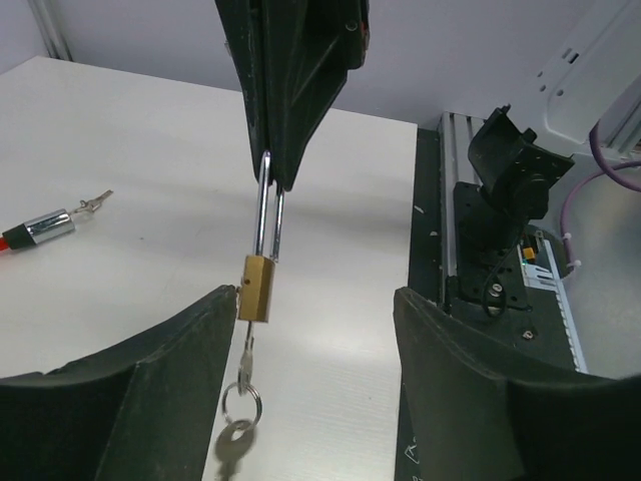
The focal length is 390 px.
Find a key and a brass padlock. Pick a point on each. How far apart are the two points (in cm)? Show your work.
Key: at (230, 450), depth ~ 29.1 cm
Brass padlock: at (258, 268), depth ~ 15.4 cm
Offset in the image plane ~ 15.2 cm
Depth offset = 29.1 - 15.4 = 13.7 cm
Total distance = sqrt(offset in the image plane**2 + depth offset**2) = sqrt(15.2**2 + 13.7**2) = 20.5 cm
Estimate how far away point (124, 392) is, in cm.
6.7
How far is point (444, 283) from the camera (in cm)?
43.8
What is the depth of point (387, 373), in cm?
34.6
